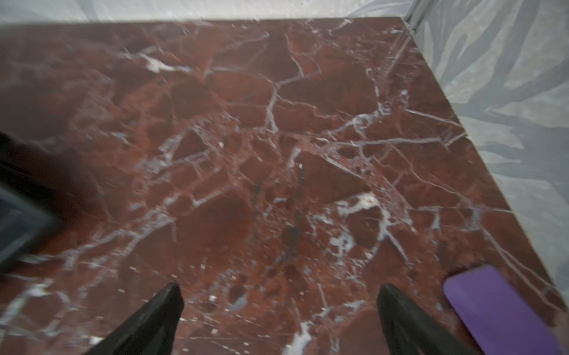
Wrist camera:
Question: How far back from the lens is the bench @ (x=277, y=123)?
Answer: 27.1 cm

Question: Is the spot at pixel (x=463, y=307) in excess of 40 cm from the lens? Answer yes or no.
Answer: no

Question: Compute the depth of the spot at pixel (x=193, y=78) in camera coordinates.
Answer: 29.4 cm

